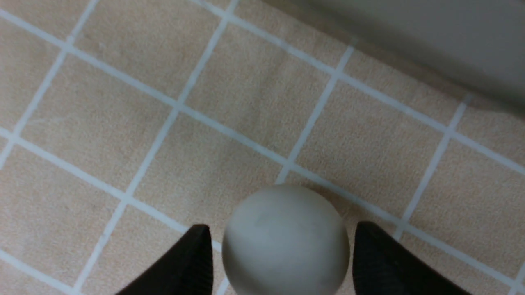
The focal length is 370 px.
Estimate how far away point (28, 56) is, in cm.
14.1
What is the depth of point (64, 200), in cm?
13.7
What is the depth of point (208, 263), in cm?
11.0
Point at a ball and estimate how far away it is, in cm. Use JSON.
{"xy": [287, 243], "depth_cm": 10.1}
